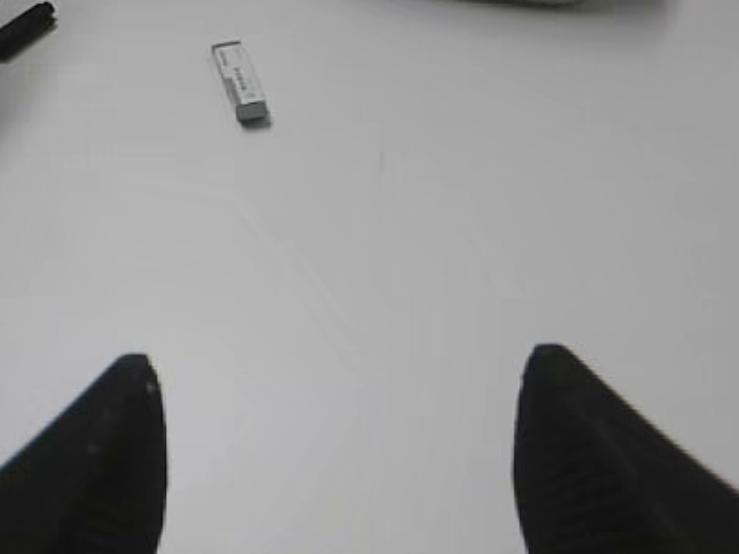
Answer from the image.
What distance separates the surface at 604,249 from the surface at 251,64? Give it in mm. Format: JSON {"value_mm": 203}
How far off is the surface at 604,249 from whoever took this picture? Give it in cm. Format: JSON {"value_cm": 42.1}
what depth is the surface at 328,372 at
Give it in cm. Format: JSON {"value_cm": 37.7}
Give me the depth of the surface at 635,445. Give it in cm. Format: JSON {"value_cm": 9.4}
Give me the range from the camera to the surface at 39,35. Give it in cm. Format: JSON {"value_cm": 48.0}
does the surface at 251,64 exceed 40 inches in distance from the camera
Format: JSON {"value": false}
